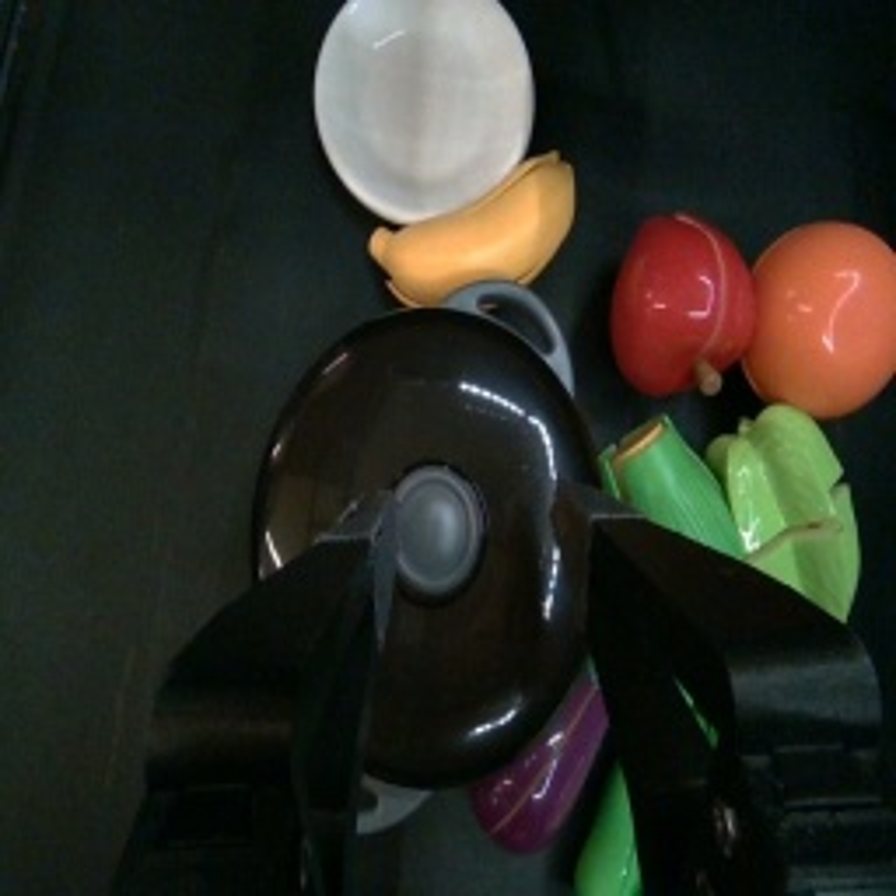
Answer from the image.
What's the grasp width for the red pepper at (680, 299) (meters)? Roughly 0.05 meters.
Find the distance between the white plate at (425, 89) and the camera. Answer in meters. Maybe 0.25 meters.
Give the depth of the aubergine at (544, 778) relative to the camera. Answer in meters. It's about 0.19 meters away.
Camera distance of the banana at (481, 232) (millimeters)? It's roughly 222 millimeters from the lens.
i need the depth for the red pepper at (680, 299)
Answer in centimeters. Looks like 20 centimeters.
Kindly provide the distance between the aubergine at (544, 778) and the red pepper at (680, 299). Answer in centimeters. About 14 centimeters, straight-line.
